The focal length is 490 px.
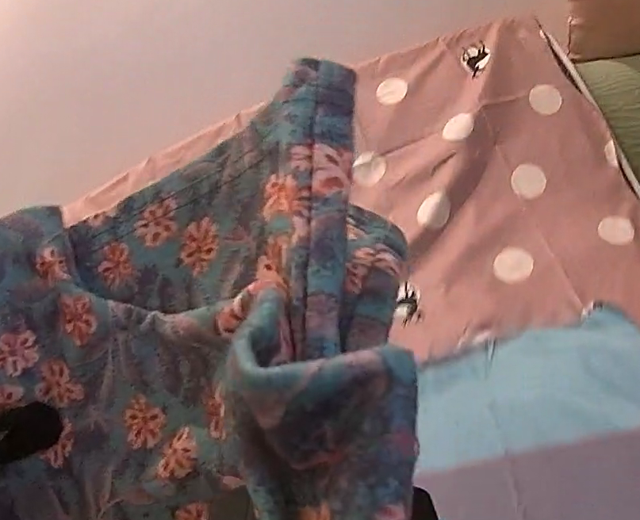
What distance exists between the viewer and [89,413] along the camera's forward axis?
0.532 feet

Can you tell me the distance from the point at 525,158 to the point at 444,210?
7.75 inches

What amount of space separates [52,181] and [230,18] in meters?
0.696

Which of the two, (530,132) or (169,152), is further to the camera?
(169,152)

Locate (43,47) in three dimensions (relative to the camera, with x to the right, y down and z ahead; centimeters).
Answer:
(-81.9, -66.7, 120.3)

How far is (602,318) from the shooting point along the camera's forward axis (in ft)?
1.848

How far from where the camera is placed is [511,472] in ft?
1.256

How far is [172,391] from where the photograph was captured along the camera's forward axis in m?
0.153

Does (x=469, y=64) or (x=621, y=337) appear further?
(x=469, y=64)

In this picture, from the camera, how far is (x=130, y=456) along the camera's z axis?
154mm

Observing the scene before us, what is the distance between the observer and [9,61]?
1.231 m

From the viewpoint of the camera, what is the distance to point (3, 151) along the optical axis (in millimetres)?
1313

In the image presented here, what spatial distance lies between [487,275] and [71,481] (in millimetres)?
722

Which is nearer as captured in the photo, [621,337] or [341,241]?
[341,241]

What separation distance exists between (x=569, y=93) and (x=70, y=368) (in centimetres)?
100.7

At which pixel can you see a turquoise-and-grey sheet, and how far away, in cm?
(593,443), 38.2 cm

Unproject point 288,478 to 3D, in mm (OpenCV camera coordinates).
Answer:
(-5, 34, 71)

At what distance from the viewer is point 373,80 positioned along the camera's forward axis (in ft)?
3.388
